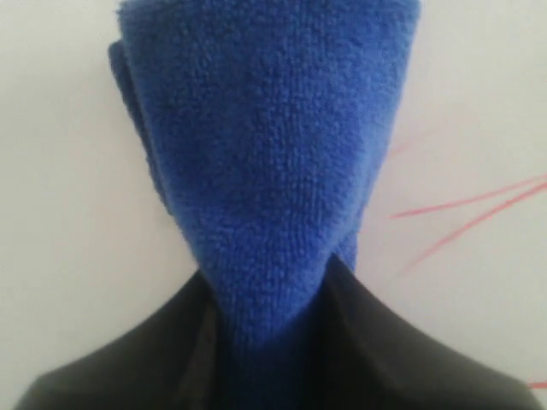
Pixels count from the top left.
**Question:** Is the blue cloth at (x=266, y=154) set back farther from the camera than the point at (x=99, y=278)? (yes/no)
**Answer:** No.

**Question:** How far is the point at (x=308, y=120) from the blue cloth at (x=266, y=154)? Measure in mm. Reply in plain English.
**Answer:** The distance of the point at (x=308, y=120) from the blue cloth at (x=266, y=154) is about 11 mm.

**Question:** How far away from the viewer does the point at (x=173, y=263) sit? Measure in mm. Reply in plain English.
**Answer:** The point at (x=173, y=263) is at a depth of 145 mm.

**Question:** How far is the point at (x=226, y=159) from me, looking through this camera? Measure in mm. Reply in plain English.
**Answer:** From the lens, the point at (x=226, y=159) is about 89 mm away.

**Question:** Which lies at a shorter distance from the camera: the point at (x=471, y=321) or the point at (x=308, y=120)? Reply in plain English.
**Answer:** In the depth comparison of the point at (x=471, y=321) and the point at (x=308, y=120), the closer one is the point at (x=308, y=120).

